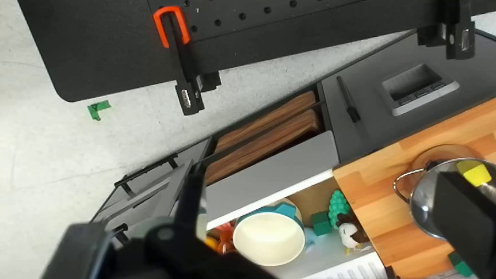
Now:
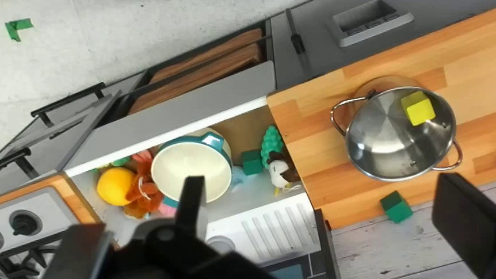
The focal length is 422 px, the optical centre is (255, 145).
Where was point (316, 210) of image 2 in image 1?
[387, 267]
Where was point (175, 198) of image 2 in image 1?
[254, 261]
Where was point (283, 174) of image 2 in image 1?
[353, 235]
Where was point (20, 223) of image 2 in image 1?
out of view
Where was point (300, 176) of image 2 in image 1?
[368, 237]
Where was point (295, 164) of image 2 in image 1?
[363, 226]
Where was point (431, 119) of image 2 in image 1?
[488, 182]
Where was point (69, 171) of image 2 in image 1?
hidden
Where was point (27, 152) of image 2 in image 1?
[125, 227]
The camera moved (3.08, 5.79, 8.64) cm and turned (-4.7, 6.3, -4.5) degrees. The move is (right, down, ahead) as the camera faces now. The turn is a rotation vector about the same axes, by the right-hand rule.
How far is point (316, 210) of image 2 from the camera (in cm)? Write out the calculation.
Same point in image 1: (387, 267)
Lens distortion: small
With the camera's turn undone = (387, 267) rotated by (4.7, -6.3, 4.5) degrees = (327, 235)
Disparity in y = 235 - 210 = 25 px
Pixels from centre = 235 - 145 = 90 px
Depth = (focal length * move down - pixels from centre * move ahead) / disparity = (422 * 5.79 - 90 * 8.64) / 25 = (2443.38 - 777.6) / 25 = 1665.78 / 25 = 66.6 cm
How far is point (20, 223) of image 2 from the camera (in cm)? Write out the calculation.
Same point in image 1: out of view, so can't triangulate
Estimated depth ~ 66.0 cm
